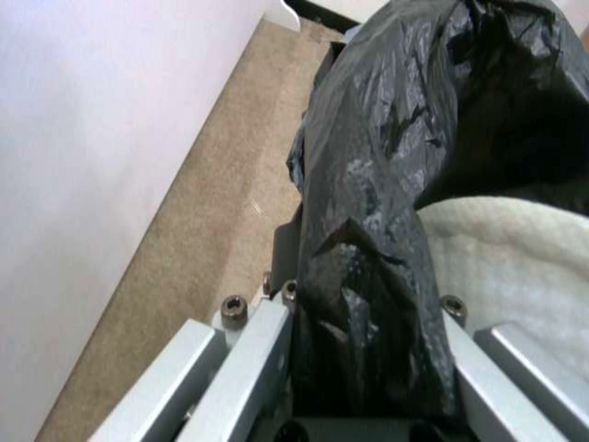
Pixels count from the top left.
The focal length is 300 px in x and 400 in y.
Are the camera and the bag seen at <368, 184> less than 3.6 centimeters apart?
No
Quick one: depth of point <447, 41>, in cm? Just the number.
12.6
how far away is point <22, 263> from the camera in this shot
I need it in cm. Just the number.
26.7
Quick one: depth of point <161, 175>, in cm? Just the number.
51.2
What distance is point <190, 70> from the camera at, in cm? Just the number.
54.5
Give the depth of point <49, 59> relative to the camera. I need it in cm. Just the number.
25.3
How much distance separates the camera from point <320, 175>, in cm? Just the number.
9.6
